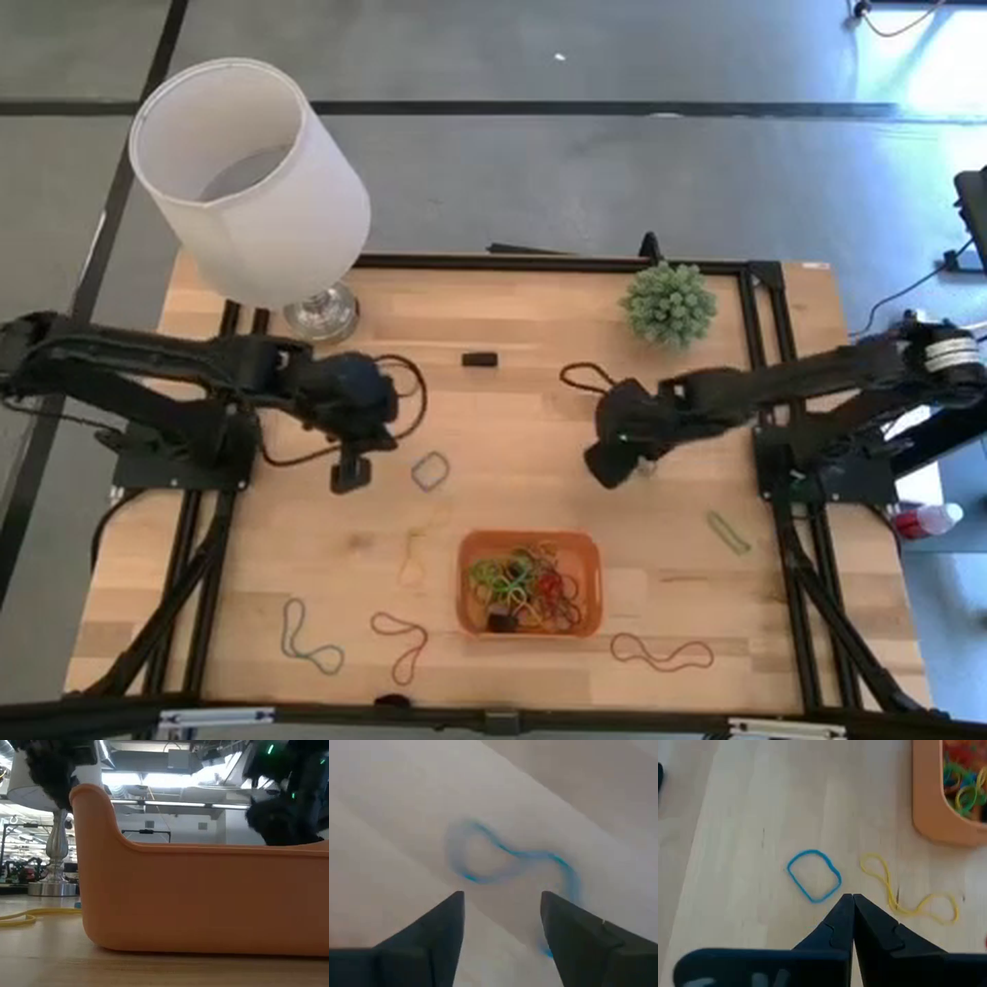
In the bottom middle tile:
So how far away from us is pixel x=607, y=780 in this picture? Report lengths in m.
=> Pixel x=607, y=780 sits about 0.141 meters away.
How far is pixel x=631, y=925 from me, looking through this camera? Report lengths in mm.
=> Approximately 150 millimeters.
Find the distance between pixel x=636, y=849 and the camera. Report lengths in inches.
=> Maybe 5.7 inches.
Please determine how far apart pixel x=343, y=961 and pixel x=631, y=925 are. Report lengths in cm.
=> approx 16.5 centimeters
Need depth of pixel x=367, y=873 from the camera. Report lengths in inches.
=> That's 6.7 inches.
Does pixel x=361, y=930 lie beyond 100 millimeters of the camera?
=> yes
